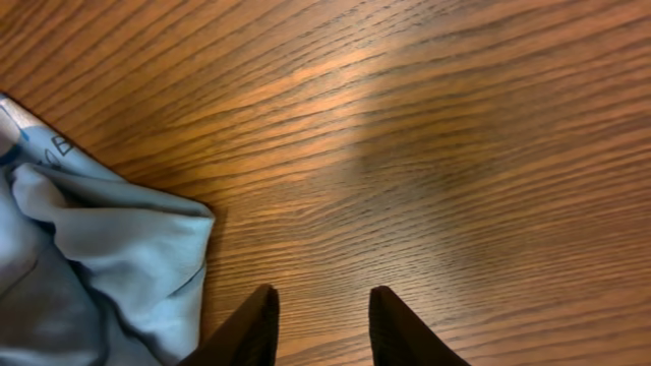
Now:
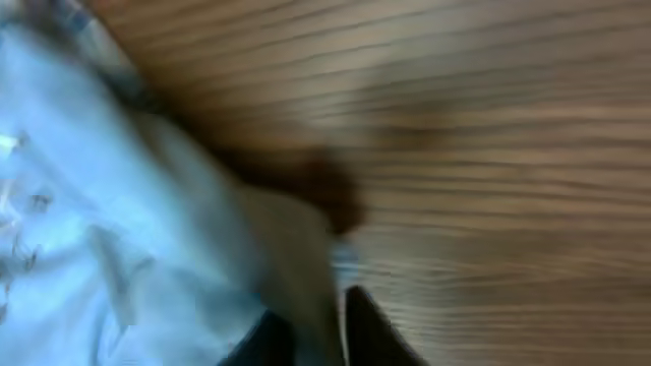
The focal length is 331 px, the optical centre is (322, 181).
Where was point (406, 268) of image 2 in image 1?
[279, 213]
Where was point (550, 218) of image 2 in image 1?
[359, 145]
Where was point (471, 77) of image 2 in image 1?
[264, 57]
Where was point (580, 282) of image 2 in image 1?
[400, 188]
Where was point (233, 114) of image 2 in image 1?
[124, 133]
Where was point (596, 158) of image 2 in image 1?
[371, 90]
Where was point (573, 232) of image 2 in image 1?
[379, 151]
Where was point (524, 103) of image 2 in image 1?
[306, 64]
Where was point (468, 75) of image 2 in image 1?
[261, 56]
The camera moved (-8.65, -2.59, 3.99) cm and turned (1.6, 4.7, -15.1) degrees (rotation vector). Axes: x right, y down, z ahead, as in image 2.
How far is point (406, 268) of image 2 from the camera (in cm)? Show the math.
Same point in image 1: (279, 213)
Lens distortion: small
Corrected for the turn = (279, 213) rotated by (-1.6, -4.7, 15.1) degrees = (243, 207)
Parallax in x = 243 - 406 = -163 px
Pixels from centre = 243 - 322 = -79 px
Depth = (focal length * move right - pixels from centre * move ahead) / parallax = (331 * (-8.65) - (-79) * 3.99) / (-163) = (-2863.15 - (-315.21)) / (-163) = -2547.94 / (-163) = 15.6 cm
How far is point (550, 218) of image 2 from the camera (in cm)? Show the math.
Same point in image 1: (359, 145)
Lens distortion: small
Corrected for the turn = (359, 145) rotated by (-1.6, -4.7, 15.1) degrees = (339, 162)
Parallax in x = 339 - 550 = -211 px
Pixels from centre = 339 - 322 = 17 px
Depth = (focal length * move right - pixels from centre * move ahead) / parallax = (331 * (-8.65) - 17 * 3.99) / (-211) = (-2863.15 - 67.83) / (-211) = -2930.98 / (-211) = 13.9 cm
